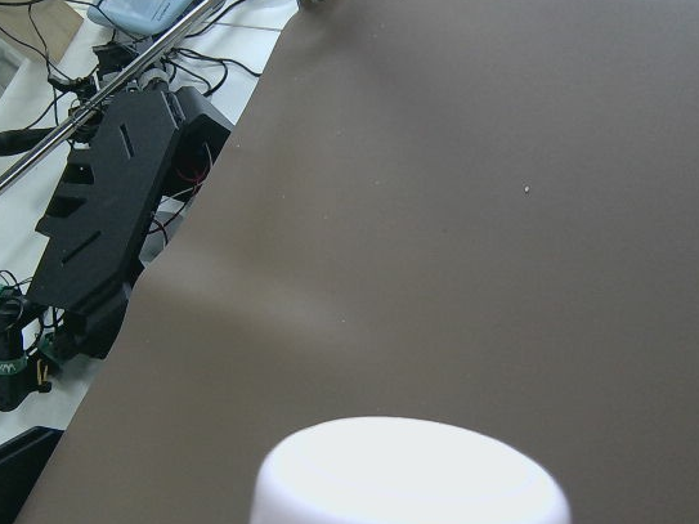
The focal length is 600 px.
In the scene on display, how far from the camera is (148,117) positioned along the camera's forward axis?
678 millimetres

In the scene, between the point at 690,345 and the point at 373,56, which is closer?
the point at 690,345

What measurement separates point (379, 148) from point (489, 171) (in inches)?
4.14

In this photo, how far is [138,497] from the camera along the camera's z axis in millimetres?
485

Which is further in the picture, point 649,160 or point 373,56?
point 373,56

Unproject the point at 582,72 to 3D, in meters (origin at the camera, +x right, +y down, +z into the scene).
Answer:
(0.177, -0.144, 0.463)

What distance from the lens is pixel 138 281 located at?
0.591m

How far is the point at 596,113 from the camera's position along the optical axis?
17.45 inches

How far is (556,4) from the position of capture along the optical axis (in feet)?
1.640

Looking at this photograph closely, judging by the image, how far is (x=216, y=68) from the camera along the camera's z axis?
2.693ft

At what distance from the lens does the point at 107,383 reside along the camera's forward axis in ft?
1.818

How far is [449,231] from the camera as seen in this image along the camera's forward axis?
18.02 inches

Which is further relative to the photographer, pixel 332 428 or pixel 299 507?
pixel 332 428

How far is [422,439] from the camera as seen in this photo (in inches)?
5.83

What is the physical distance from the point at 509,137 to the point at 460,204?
65 millimetres

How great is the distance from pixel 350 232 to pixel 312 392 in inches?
5.32

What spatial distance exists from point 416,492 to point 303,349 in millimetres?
353

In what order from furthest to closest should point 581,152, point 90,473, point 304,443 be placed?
1. point 90,473
2. point 581,152
3. point 304,443

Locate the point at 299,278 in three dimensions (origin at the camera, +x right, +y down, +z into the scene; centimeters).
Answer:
(-4.2, 1.4, 50.3)

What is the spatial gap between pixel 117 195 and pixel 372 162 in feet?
0.983

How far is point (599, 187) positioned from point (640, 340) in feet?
0.369

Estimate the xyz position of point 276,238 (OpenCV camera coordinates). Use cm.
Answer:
(-6.5, -2.1, 53.3)

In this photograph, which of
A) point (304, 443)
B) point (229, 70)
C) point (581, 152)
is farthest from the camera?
point (229, 70)
